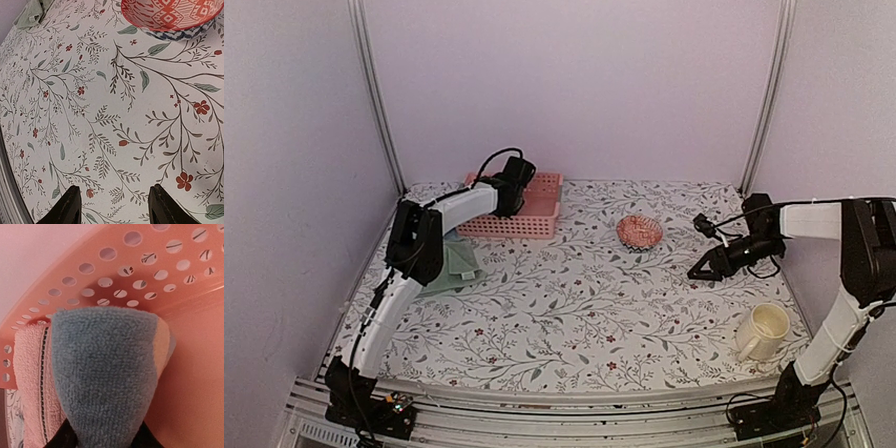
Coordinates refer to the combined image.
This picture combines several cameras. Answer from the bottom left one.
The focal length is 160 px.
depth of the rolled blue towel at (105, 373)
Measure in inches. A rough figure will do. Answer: 2 inches
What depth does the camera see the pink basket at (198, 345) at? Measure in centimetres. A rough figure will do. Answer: 10 centimetres
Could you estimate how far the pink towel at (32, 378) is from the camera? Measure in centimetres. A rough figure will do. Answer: 10 centimetres
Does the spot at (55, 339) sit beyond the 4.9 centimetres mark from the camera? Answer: yes
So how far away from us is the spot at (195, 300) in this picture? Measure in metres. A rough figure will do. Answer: 0.10 metres
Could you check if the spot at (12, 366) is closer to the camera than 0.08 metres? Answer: no
